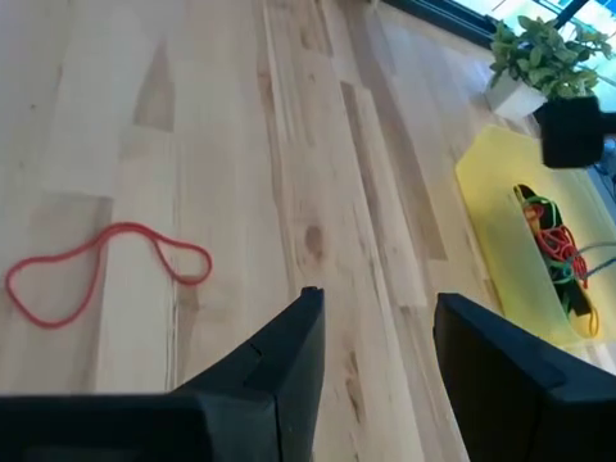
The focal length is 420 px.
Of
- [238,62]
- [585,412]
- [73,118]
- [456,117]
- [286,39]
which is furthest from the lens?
[456,117]

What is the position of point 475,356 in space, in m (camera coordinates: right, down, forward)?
(0.032, 0.024, 0.076)

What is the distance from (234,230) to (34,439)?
0.295 metres

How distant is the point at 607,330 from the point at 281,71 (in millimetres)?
485

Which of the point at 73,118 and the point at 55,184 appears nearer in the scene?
the point at 55,184

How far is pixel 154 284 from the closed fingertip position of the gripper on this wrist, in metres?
0.215

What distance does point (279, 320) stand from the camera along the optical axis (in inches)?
3.37

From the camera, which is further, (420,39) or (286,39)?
(420,39)

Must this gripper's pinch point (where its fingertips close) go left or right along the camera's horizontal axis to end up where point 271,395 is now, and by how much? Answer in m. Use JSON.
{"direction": "left", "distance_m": 0.026}

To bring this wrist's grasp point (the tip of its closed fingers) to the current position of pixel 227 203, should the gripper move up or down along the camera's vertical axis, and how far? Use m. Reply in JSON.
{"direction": "up", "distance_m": 0.041}

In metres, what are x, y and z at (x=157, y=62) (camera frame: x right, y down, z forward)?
(-0.132, -0.149, 0.378)

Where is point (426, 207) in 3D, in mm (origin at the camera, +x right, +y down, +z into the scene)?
(131, -26, 444)

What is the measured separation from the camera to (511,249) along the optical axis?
0.413 m

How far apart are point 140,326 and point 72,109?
172mm

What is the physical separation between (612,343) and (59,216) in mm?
581

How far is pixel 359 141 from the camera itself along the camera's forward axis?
44.9 cm

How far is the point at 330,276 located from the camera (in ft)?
1.136

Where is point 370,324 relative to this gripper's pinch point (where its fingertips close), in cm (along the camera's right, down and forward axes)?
(3.1, 5.8, 23.2)

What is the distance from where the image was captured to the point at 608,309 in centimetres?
48.0

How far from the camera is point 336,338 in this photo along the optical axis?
1.052 ft

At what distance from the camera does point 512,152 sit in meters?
0.497

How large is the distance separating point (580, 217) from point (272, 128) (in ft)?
1.423

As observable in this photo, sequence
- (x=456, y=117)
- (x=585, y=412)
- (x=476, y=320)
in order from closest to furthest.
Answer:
1. (x=585, y=412)
2. (x=476, y=320)
3. (x=456, y=117)

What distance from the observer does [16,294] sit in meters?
0.250

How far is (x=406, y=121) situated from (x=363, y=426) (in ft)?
1.177

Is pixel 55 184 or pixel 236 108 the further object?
pixel 236 108

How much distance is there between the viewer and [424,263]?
400 millimetres
